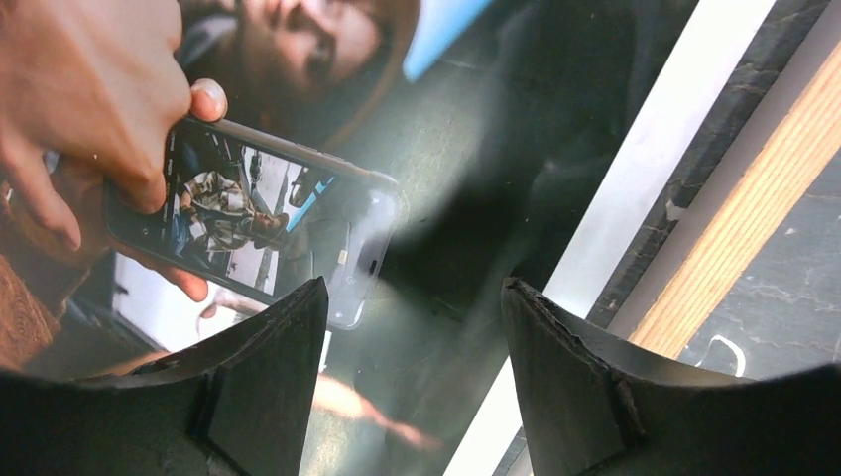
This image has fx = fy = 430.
sideways move needed to align with the wooden strip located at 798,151 (centimeters)?
Right: 10.5 cm
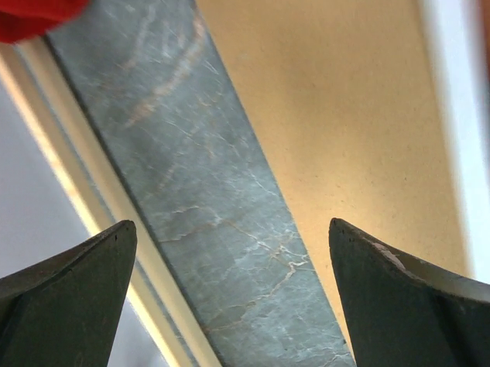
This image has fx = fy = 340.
sideways move needed to align with the wooden strip located at 7,62 (centimeters)?
Left: 15.1 cm
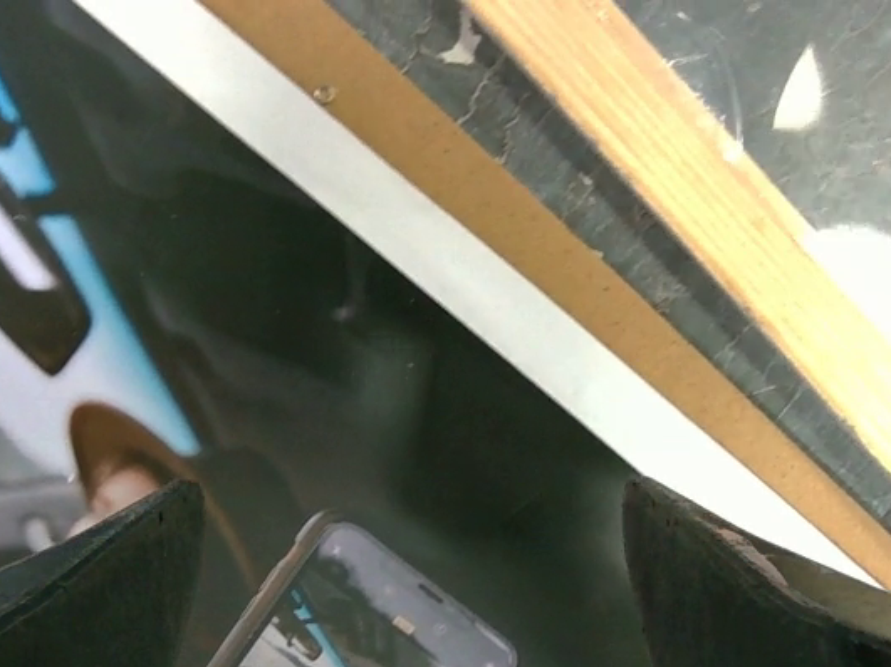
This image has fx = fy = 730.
sideways move needed to align with the wooden strip located at 573,41 (centimeters)?
Right: 2.9 cm
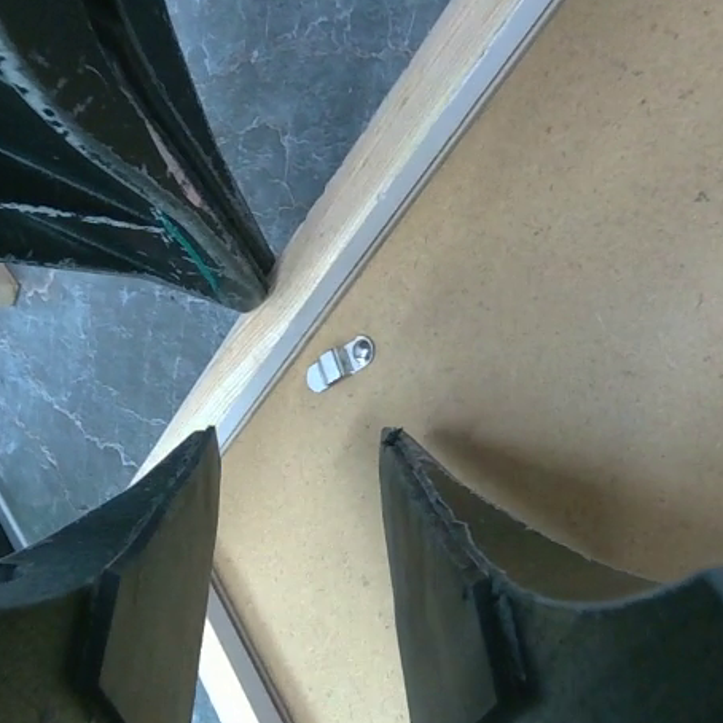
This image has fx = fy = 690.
sideways move needed to align with the brown backing board located at 668,292 (centimeters)?
Right: 6.6 cm
